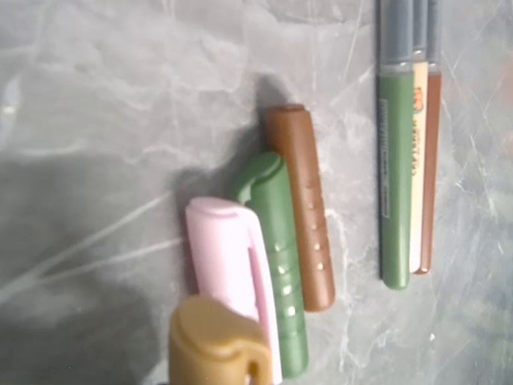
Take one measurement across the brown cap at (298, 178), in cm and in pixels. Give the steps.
Physical span ≈ 5.8 cm
Edges: (285, 105), (324, 310)
Apparent span = √((324 − 285)² + (310 − 105)²) = 209 px
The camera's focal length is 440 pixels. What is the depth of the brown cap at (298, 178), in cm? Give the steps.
Distance from the camera = focal length × physical span ÷ apparent span = 440 × 5.8 ÷ 209 = 12.2 cm
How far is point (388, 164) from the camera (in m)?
0.163
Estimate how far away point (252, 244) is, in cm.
10.3
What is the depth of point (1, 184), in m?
0.074
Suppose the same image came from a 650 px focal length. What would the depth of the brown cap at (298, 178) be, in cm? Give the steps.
Distance from the camera = focal length × physical span ÷ apparent span = 650 × 5.8 ÷ 209 = 18.0 cm
